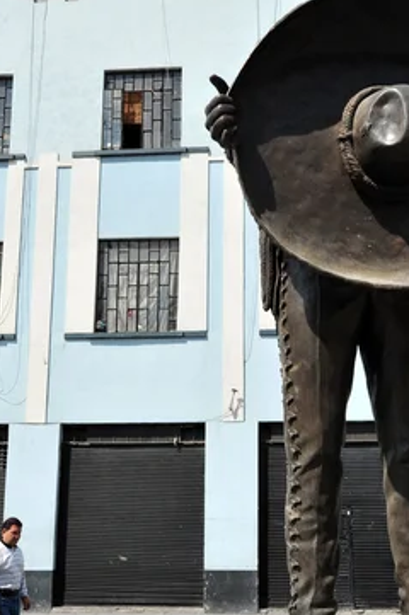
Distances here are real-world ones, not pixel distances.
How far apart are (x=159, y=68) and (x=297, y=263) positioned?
1292 cm

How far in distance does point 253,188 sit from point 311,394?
32.4 inches

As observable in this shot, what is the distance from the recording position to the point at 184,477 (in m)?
14.0

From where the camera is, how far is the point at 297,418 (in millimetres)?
3138

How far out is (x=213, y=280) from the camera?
14.3 meters

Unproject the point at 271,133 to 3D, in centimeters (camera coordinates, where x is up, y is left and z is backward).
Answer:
(59, -23, -287)

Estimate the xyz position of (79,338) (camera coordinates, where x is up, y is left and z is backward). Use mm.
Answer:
(-515, 2096, -14318)

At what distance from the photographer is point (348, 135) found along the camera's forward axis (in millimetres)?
2843

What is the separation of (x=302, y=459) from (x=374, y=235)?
0.87 m

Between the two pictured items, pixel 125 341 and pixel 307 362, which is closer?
pixel 307 362

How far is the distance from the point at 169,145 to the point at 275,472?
6.06 metres

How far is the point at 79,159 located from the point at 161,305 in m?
3.05

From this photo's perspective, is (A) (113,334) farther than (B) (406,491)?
Yes

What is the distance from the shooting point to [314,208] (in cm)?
281

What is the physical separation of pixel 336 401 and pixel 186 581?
11.4 meters

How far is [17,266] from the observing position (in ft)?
48.4

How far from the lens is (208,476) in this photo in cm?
1375

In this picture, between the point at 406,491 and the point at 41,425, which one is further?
the point at 41,425

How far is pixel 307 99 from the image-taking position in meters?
2.90

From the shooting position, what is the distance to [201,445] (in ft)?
46.0

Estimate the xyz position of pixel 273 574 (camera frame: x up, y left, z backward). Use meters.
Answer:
(-4.28, -1.11, -13.49)
